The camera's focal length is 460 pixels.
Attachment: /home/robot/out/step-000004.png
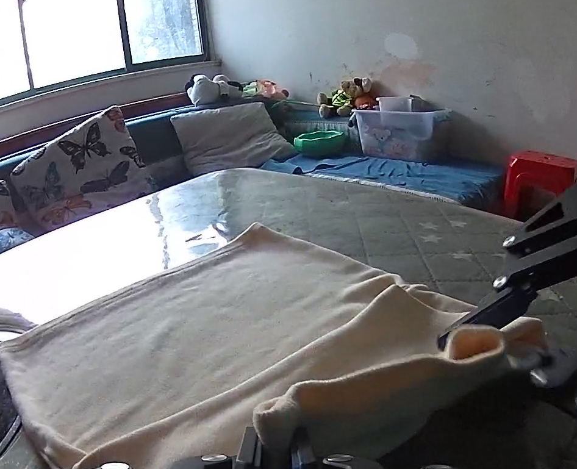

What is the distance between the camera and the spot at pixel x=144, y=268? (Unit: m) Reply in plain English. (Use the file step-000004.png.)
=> Measured from the camera, the spot at pixel x=144, y=268 is 0.44 meters away.
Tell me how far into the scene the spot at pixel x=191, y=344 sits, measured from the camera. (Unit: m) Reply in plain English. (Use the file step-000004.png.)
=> The estimated depth of the spot at pixel x=191, y=344 from the camera is 0.29 meters.
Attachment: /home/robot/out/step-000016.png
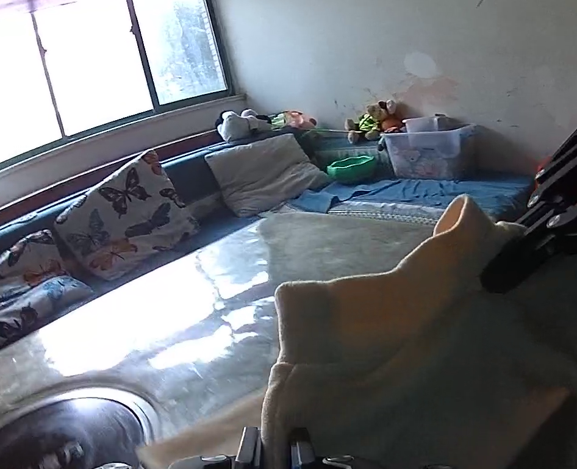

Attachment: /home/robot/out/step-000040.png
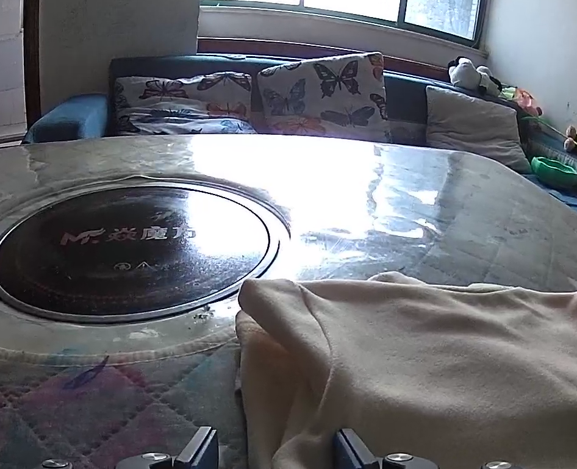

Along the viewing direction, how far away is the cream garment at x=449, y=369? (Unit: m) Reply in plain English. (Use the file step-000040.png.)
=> Measured from the camera, the cream garment at x=449, y=369 is 0.20 meters away.
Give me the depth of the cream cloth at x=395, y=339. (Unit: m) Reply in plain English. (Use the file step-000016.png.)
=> Along the camera's viewing axis, the cream cloth at x=395, y=339 is 0.16 meters out.
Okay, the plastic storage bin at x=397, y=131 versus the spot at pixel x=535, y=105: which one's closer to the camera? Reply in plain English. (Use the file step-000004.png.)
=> Comparing the plastic storage bin at x=397, y=131 with the spot at pixel x=535, y=105, the nearer to the camera is the spot at pixel x=535, y=105.
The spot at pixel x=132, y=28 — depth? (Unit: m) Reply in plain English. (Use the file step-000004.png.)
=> The spot at pixel x=132, y=28 has a depth from the camera of 2.89 meters.
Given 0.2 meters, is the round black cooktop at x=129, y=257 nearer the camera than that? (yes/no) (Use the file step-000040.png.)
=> no
